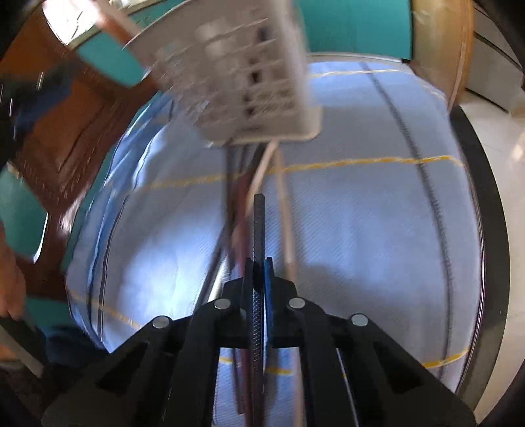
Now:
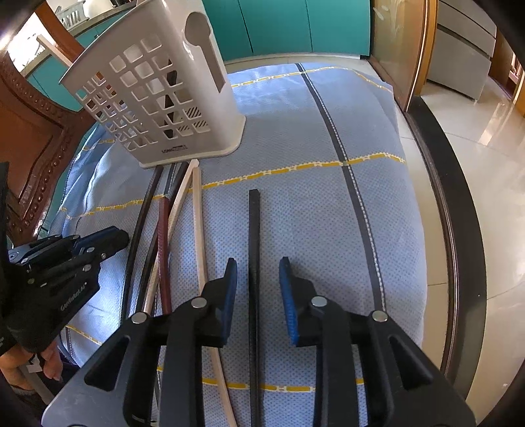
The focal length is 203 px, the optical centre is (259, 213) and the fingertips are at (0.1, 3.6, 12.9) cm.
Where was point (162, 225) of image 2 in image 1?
[240, 204]
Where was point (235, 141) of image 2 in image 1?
[315, 128]
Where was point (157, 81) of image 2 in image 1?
[250, 56]
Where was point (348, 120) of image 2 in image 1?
[418, 121]
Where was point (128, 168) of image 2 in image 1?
[189, 148]
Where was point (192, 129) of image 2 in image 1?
[278, 110]
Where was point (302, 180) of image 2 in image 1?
[384, 172]
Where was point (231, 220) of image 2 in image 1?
[318, 205]
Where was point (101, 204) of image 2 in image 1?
[156, 182]
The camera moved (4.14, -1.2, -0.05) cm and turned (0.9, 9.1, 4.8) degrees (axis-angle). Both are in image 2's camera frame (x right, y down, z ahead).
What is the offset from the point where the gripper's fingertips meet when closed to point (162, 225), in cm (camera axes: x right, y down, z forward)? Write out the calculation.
Same point in image 1: (240, 204)
Lens distortion: too large to triangulate
Depth: about 15.8 cm
Right of the camera: about -8.3 cm
Down from the camera: about 1.1 cm
From the fingertips = (right, down, depth) - fingertips = (-8.3, 1.1, 15.8) - (0.1, 3.6, 12.9) = (-8.4, -2.5, 2.9) cm
Between the fingers? no
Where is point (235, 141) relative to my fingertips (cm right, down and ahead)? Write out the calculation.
Same point in image 1: (315, 128)
Lens distortion: too large to triangulate
Depth: about 18.5 cm
Right of the camera: about -2.3 cm
Down from the camera: about -6.9 cm
From the fingertips = (right, down, depth) - fingertips = (-2.3, -6.9, 18.5) - (0.1, 3.6, 12.9) = (-2.4, -10.5, 5.6) cm
Between the fingers? no
